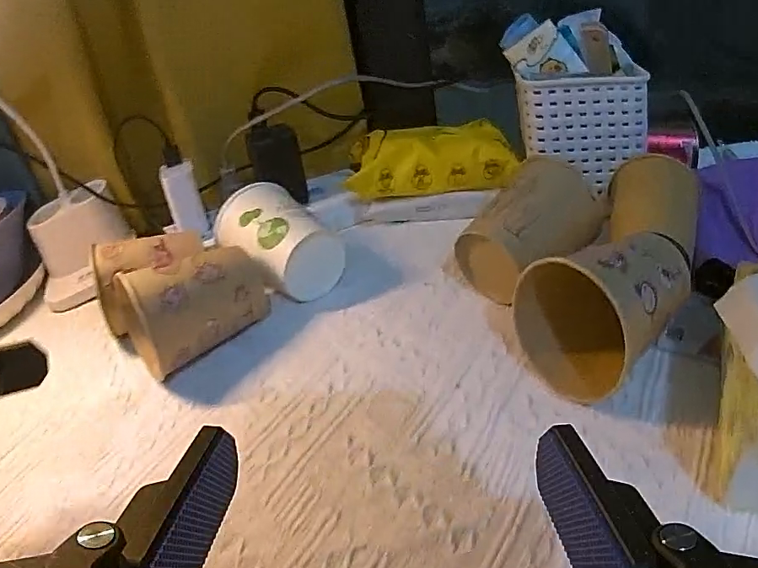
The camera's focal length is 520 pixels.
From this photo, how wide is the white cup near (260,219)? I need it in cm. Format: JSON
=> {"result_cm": 4.9}
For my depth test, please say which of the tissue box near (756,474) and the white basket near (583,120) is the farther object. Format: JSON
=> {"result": "white basket"}
